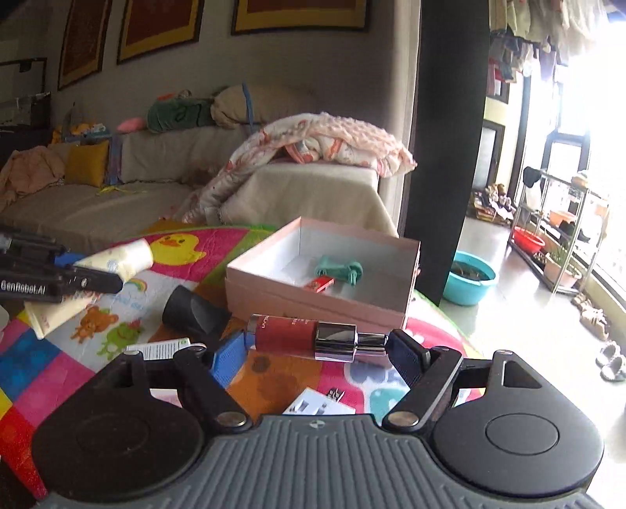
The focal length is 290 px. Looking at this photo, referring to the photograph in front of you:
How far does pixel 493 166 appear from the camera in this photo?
303.5cm

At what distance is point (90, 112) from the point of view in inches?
55.25

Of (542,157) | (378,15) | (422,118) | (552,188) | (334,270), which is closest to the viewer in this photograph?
(334,270)

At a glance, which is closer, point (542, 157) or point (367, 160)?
point (367, 160)

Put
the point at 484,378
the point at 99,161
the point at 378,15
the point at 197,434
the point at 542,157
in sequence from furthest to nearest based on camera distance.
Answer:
the point at 542,157 > the point at 99,161 > the point at 378,15 > the point at 484,378 > the point at 197,434

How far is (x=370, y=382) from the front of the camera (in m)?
0.27

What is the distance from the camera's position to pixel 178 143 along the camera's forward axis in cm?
120.1

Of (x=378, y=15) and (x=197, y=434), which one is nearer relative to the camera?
(x=197, y=434)

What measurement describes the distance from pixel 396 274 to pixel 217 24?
5.308 feet

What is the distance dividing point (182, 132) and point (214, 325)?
1228mm

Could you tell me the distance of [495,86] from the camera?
2531 millimetres

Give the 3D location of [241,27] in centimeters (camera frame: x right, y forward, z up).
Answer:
(-39.3, 110.4, 121.9)

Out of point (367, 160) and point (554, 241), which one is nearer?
point (367, 160)

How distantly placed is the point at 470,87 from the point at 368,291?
0.92 meters

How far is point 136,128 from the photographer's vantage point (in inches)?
48.44

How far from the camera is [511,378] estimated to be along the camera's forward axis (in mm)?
71

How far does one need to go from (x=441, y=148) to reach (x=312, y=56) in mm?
759

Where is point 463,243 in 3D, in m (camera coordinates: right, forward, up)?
(1.193, 2.174, 0.167)

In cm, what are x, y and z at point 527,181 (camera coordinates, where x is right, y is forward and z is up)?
(184.6, 199.7, 71.8)

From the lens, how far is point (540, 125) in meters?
2.27

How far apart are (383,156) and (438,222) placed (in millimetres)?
562

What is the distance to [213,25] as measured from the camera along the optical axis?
3.669 ft

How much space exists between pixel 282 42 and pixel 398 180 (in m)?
0.96
